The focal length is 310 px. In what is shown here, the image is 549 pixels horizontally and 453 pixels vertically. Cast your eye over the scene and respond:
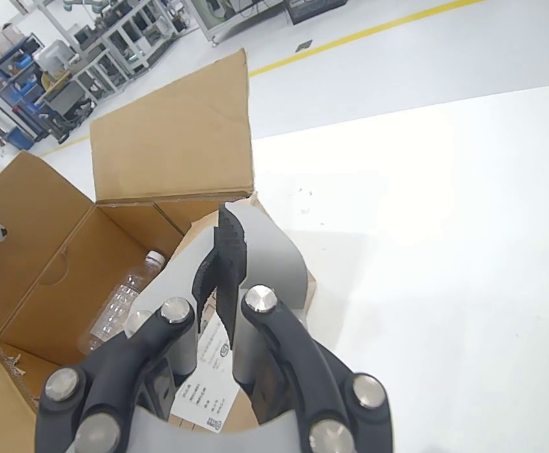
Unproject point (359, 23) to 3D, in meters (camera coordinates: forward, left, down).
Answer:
(2.194, -0.578, -1.389)

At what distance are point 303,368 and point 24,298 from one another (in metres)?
0.455

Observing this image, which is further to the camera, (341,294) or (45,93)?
(45,93)

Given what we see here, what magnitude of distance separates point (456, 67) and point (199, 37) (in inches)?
151.49

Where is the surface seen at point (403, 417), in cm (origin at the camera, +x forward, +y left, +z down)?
(26.4, -10.4, 15.7)

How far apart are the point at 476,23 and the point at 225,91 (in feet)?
6.314

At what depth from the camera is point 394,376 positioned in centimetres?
28.5

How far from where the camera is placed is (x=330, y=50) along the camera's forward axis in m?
2.147

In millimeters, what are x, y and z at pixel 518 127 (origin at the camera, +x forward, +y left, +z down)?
(387, -281, -113)

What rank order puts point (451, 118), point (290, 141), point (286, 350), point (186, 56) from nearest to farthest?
point (286, 350) → point (451, 118) → point (290, 141) → point (186, 56)

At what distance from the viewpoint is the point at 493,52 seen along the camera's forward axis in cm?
145.3

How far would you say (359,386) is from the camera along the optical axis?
71 millimetres

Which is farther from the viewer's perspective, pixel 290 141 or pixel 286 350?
pixel 290 141

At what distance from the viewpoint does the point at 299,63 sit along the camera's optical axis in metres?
2.221

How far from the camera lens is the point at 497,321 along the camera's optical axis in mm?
280

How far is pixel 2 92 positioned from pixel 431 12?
5.574 metres

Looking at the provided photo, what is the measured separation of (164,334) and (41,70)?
592.9 centimetres

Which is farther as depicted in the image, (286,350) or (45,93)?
(45,93)

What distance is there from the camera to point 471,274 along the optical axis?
0.313 metres

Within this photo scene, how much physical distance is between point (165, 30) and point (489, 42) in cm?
473.2

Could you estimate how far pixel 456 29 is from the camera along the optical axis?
1.676 meters

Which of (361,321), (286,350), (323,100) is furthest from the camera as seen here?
(323,100)

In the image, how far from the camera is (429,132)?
0.442 m
